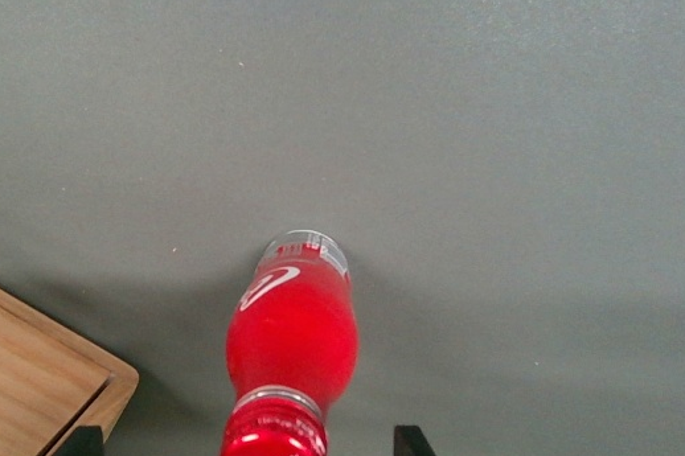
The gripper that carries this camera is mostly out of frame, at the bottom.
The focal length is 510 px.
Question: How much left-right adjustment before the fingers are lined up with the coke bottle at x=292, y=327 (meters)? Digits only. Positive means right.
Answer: 0.016

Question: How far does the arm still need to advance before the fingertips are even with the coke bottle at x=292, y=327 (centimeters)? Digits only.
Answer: 3.0

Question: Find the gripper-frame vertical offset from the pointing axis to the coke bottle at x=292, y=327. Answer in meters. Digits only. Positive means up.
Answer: 0.027

